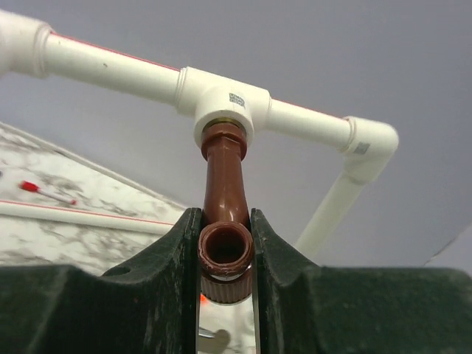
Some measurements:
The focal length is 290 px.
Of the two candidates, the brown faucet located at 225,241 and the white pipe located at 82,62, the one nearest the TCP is the brown faucet.
